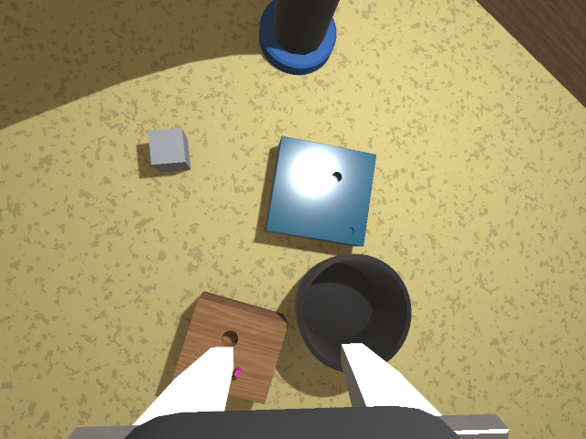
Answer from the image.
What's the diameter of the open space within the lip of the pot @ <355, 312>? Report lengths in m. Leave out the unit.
0.102
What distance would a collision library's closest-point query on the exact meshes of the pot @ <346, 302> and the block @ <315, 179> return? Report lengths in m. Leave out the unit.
0.012
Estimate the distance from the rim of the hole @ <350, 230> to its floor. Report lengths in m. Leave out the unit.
0.003
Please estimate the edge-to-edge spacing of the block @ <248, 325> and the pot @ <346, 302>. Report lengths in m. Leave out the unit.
0.008
